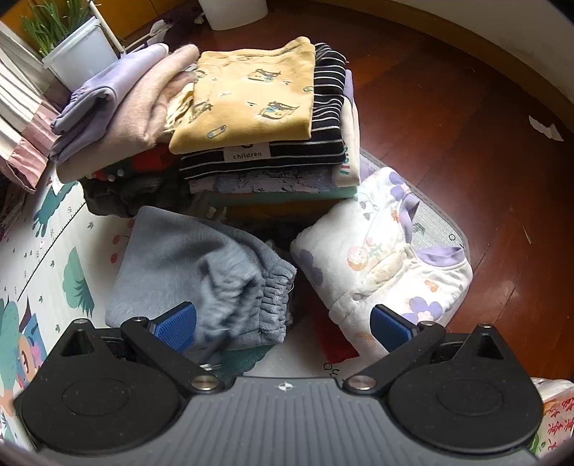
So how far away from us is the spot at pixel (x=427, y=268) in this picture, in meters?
0.256
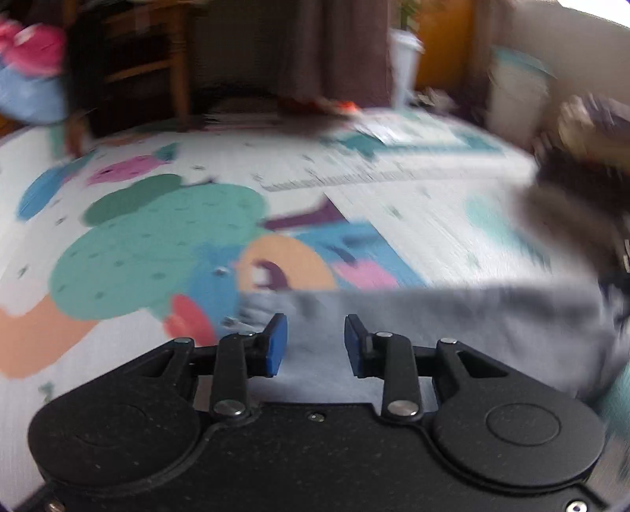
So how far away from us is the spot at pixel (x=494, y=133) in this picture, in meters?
1.206
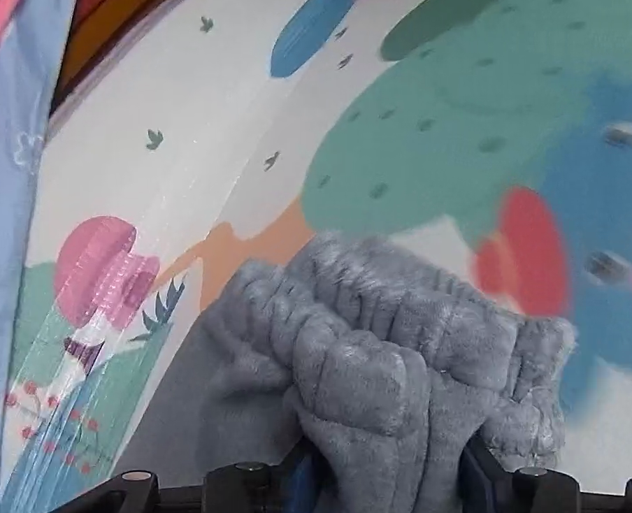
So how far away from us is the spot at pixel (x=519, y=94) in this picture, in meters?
0.272
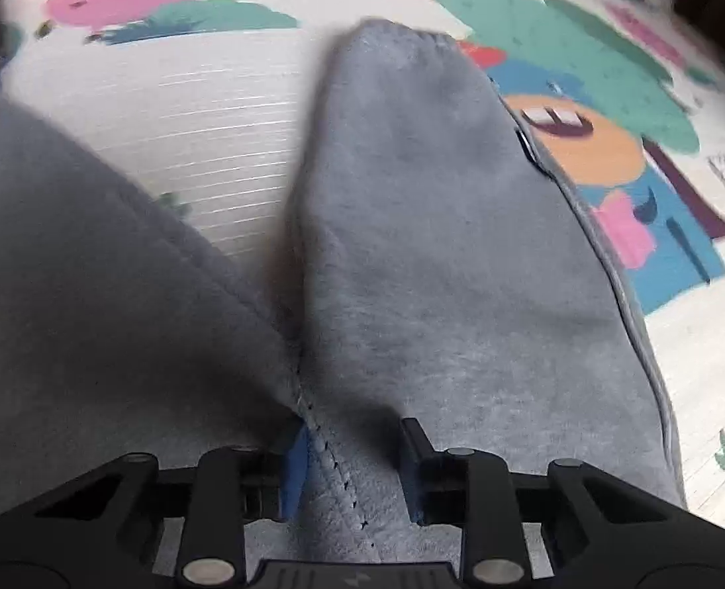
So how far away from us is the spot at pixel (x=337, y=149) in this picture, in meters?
0.241
